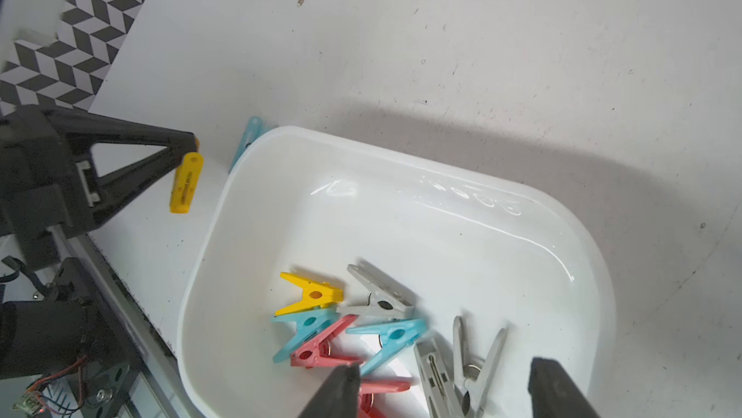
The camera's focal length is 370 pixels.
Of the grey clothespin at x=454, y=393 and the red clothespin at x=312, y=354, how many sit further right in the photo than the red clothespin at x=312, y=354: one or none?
One.
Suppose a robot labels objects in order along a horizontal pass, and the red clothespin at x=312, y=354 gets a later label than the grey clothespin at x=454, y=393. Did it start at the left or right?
Right.
